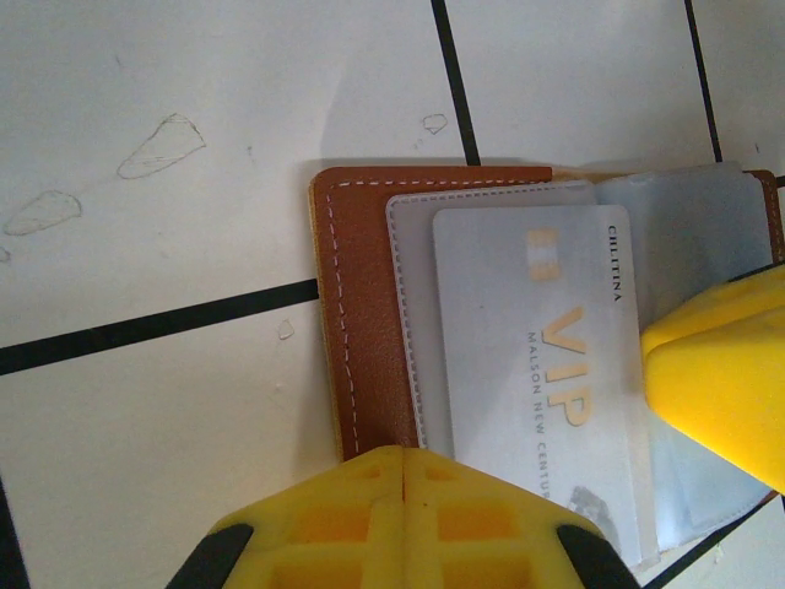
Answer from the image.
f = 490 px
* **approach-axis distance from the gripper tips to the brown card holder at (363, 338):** 0.4 inches
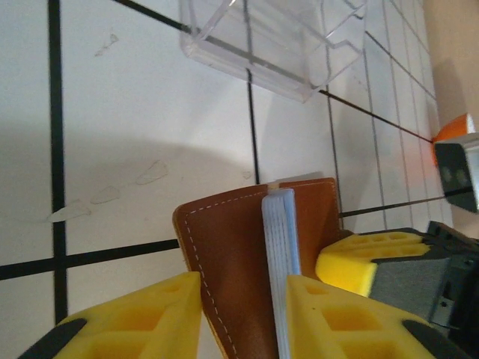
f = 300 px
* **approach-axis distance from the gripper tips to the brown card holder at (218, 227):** 1.2 inches
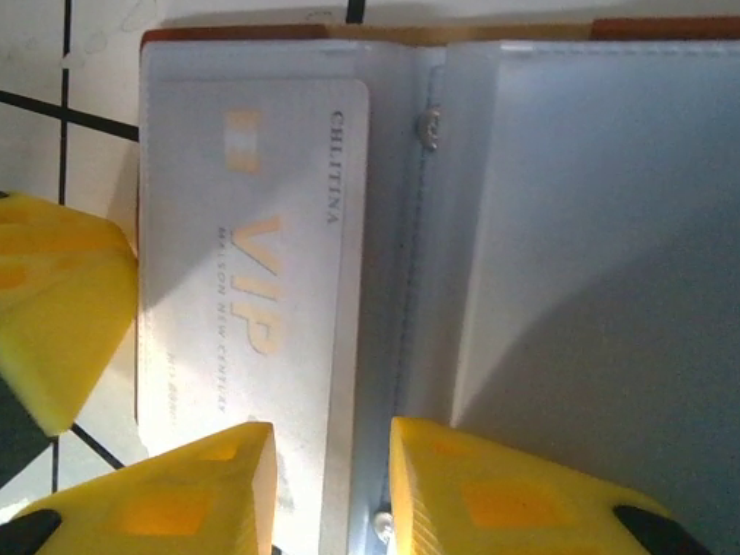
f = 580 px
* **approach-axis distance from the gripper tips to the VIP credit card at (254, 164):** 1.1 inches
